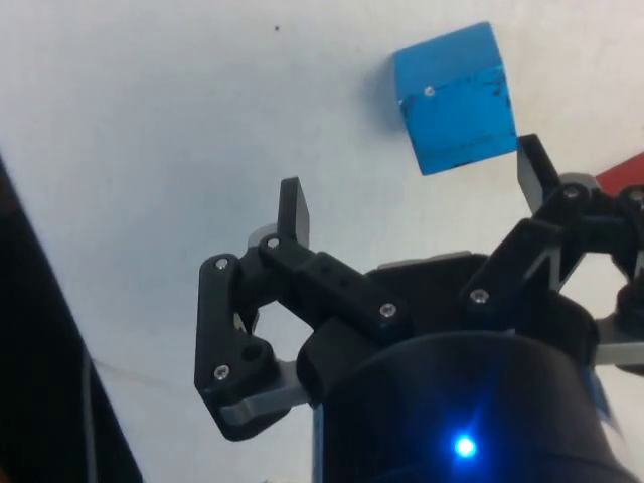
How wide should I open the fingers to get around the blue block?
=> 0.049m
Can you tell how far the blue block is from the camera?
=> 0.289m
